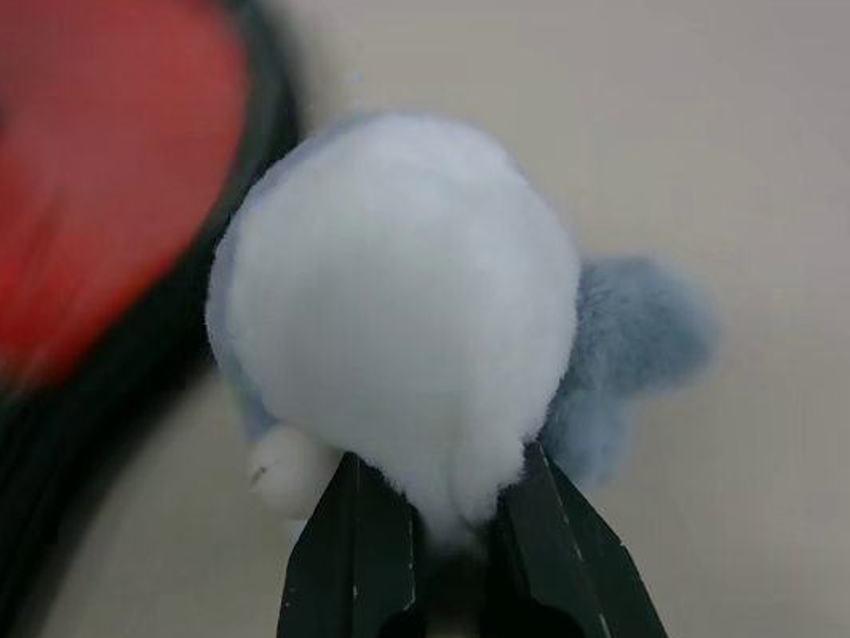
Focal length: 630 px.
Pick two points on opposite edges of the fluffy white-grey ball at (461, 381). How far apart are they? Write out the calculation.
Physical size ≈ 6.1 cm
Edge pixels: (236, 214), (597, 482)
Size in the image = √((597 - 236)² + (482 - 214)²) = 450 px
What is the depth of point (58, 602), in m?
0.14
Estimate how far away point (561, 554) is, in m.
0.06
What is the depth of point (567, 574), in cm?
6.1
